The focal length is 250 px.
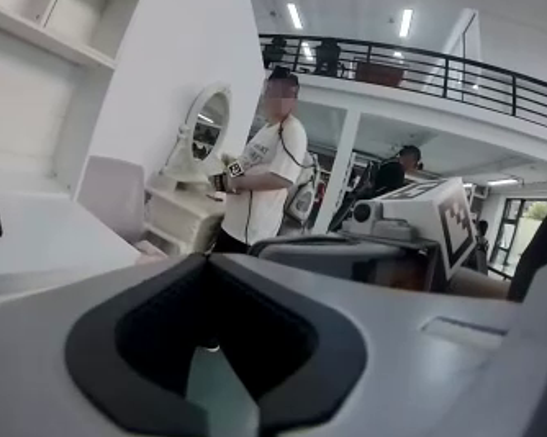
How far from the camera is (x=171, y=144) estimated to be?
147.8cm

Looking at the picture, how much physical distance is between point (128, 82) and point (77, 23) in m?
0.410

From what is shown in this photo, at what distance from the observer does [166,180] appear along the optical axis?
1434 mm

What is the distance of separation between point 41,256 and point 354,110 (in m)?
4.663

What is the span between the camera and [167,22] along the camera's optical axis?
3.275 feet

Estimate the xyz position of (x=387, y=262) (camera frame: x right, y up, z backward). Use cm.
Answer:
(7.6, -3.2, -17.4)

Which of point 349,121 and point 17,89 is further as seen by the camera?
point 349,121

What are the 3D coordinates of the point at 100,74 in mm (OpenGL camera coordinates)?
(-626, 503, -648)

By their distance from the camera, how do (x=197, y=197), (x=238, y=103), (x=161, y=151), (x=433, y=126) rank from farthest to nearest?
(x=433, y=126), (x=238, y=103), (x=197, y=197), (x=161, y=151)

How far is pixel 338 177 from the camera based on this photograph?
4357 millimetres

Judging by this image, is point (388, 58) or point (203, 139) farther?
point (388, 58)

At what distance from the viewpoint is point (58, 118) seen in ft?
2.288

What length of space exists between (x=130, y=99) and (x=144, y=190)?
560 mm

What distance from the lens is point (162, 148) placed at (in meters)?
1.416

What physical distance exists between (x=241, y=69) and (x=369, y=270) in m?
2.282

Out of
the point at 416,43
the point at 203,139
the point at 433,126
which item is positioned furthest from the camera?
the point at 416,43

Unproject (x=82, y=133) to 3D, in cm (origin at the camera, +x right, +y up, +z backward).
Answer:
(-69.1, 27.4, -69.0)

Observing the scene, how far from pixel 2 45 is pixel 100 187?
79.7 centimetres

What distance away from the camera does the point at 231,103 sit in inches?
74.62

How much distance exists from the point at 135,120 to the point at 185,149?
0.487 metres

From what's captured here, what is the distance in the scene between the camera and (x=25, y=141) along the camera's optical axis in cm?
61.1

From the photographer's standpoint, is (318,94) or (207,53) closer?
(207,53)

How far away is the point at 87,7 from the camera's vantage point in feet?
1.799
